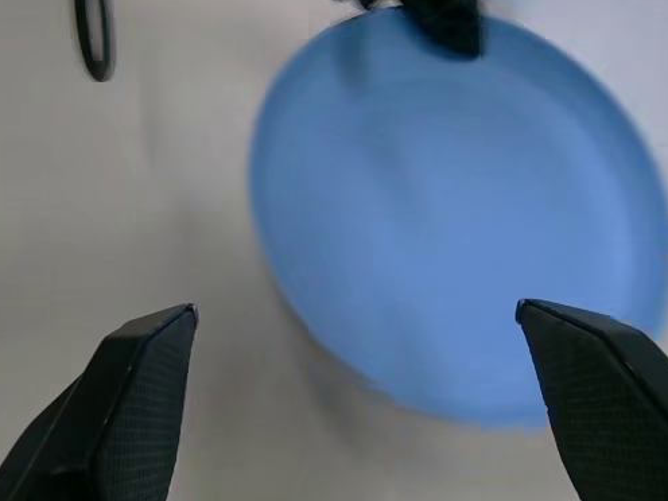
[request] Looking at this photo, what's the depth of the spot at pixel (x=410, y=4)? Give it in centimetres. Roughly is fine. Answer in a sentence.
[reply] The camera sees the spot at pixel (x=410, y=4) at a depth of 24 centimetres.
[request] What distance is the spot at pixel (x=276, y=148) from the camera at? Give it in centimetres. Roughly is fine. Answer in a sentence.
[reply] The range from the camera to the spot at pixel (x=276, y=148) is 22 centimetres.
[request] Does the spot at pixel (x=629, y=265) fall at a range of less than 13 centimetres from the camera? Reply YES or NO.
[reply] NO.
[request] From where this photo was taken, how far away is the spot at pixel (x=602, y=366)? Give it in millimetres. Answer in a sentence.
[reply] The spot at pixel (x=602, y=366) lies at roughly 77 millimetres from the camera.
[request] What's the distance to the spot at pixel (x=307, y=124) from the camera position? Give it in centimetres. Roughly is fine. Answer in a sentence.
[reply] The estimated depth of the spot at pixel (x=307, y=124) from the camera is 23 centimetres.
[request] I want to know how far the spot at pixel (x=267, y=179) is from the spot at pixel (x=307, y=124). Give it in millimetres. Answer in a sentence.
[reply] The spot at pixel (x=267, y=179) and the spot at pixel (x=307, y=124) sit about 33 millimetres from each other.
